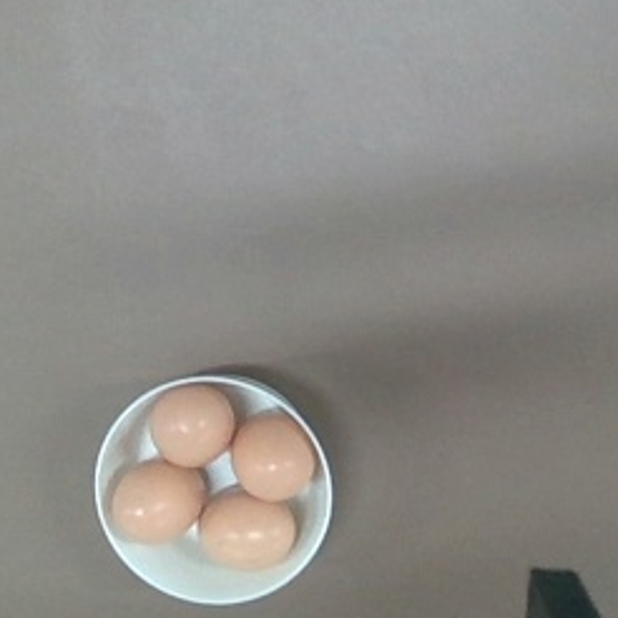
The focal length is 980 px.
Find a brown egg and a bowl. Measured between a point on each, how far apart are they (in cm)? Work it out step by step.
Brown egg: at (272, 453), depth ≈ 47.2 cm
Bowl: at (177, 571), depth ≈ 50.0 cm
Difference across the image ≈ 8.4 cm
Depth difference = 50.0 - 47.2 = 2.8 cm
Distance = sqrt(difference across the image^2 + depth difference^2) = sqrt(8.4^2 + 2.8^2) = 8.9 cm
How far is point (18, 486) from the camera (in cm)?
53.8
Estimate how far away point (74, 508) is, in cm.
53.8
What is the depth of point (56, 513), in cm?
53.9
